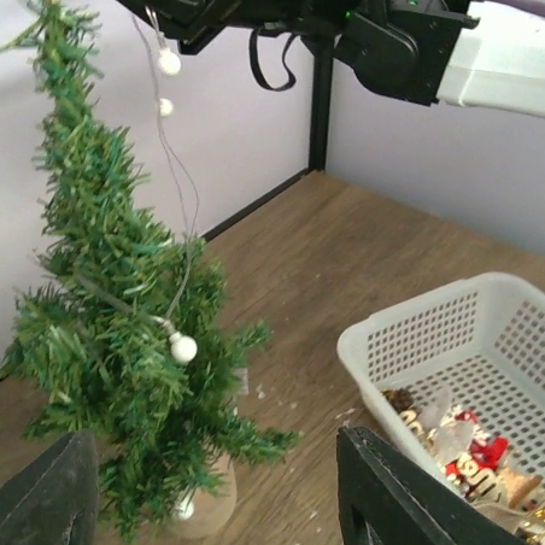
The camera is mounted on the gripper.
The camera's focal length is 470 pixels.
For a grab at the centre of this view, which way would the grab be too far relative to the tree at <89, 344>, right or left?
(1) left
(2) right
2
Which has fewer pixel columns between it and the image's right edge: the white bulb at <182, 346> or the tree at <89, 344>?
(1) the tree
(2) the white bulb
2
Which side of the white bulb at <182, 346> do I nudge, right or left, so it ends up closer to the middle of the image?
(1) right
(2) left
2
